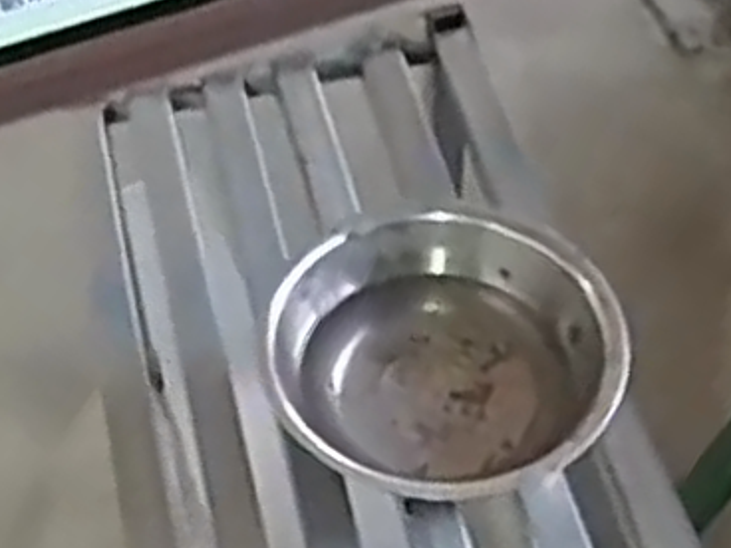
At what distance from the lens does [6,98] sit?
80.2cm

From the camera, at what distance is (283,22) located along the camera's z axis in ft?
2.789

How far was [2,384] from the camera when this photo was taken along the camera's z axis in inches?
63.18

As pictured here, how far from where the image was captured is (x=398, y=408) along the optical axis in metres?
0.765

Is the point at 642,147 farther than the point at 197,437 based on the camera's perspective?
Yes

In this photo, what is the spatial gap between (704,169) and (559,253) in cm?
110.0

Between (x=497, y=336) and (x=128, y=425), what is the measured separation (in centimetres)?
23.6

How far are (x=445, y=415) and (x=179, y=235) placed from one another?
0.242 meters

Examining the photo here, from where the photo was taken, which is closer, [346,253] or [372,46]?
[346,253]

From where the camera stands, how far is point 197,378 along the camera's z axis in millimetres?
814

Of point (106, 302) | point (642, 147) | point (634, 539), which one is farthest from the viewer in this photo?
point (642, 147)

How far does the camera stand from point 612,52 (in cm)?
180.0

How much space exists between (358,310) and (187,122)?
25.5 centimetres

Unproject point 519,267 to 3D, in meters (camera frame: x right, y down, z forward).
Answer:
(0.092, -0.004, 0.795)

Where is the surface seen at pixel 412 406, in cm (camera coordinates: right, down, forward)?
(2.7, 7.8, 76.8)

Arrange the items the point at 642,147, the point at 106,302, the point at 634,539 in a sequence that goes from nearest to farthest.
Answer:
the point at 634,539
the point at 106,302
the point at 642,147

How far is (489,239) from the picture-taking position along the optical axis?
78.4 cm

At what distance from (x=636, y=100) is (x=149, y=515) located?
1198mm

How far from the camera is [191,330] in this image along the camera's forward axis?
839 mm

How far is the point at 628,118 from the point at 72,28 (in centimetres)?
112.0

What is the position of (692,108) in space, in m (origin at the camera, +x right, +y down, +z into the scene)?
(0.442, -0.225, 1.829)

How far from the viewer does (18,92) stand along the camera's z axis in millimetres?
801

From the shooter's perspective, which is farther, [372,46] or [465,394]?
[372,46]
